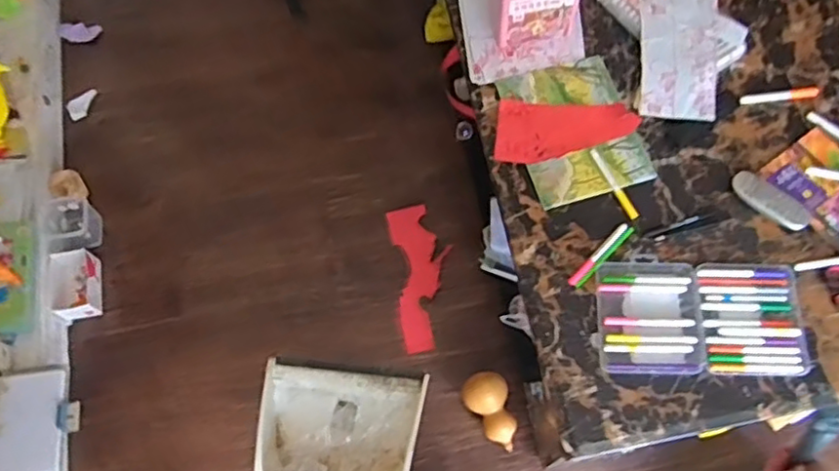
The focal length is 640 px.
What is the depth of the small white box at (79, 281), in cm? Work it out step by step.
Endpoints: (70, 250), (70, 324)
Real size ~ 17.2 cm
Apparent size = 324 - 250 = 74 px
Distance = focal length * real size / apparent size = 640 * 17.2 / 74 = 148.8 cm
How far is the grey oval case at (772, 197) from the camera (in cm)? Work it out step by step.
Endpoints: (733, 177), (809, 227)
Real size ~ 15.9 cm
Apparent size = sqrt((809 - 733)**2 + (227 - 177)**2) = 91 px
Distance = focal length * real size / apparent size = 640 * 15.9 / 91 = 111.8 cm
